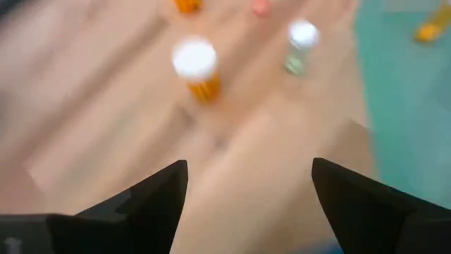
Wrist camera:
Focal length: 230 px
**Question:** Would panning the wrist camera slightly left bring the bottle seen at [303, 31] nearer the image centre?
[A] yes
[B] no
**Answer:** B

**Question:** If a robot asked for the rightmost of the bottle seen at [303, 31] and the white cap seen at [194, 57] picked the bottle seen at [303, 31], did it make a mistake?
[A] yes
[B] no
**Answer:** B

